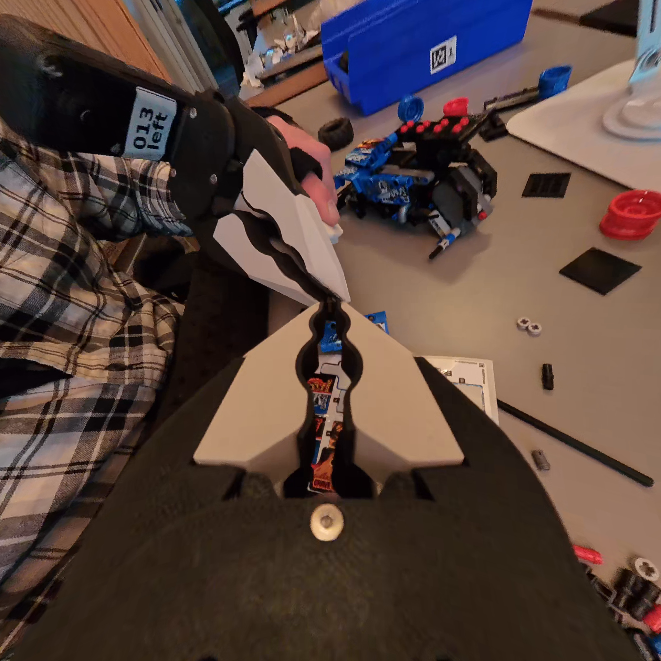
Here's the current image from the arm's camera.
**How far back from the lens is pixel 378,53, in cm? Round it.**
40 centimeters

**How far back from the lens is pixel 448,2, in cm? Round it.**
38 centimeters

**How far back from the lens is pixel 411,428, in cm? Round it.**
7 centimeters

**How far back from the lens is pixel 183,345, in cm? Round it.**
27 centimeters

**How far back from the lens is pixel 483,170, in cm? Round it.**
22 centimeters

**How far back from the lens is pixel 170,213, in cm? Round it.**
35 centimeters

